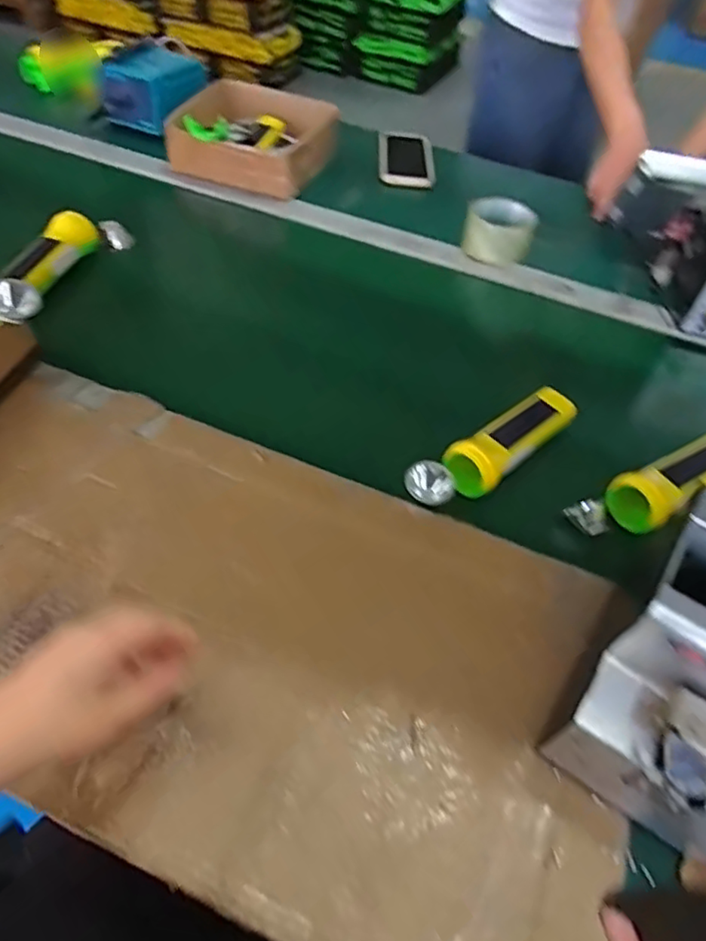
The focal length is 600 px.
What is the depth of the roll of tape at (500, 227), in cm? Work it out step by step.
Endpoints: (462, 232), (535, 231)
Real size ≈ 10.2 cm
Size in pixels = sqrt((535 - 462)^2 + (232 - 231)^2) = 73 px
Depth = focal length * real size / size in pixels = 600 * 10.2 / 73 = 83.8 cm
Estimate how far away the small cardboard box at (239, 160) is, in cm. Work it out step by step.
Endpoints: (168, 118), (331, 157)
Real size ≈ 25.8 cm
Size in pixels = sqrt((331 - 168)^2 + (157 - 118)^2) = 168 px
Depth = focal length * real size / size in pixels = 600 * 25.8 / 168 = 92.1 cm
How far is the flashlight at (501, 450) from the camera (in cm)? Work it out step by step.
Endpoints: (452, 479), (573, 403)
Real size ≈ 14.4 cm
Size in pixels = sqrt((573 - 452)^2 + (479 - 403)^2) = 143 px
Depth = focal length * real size / size in pixels = 600 * 14.4 / 143 = 60.4 cm
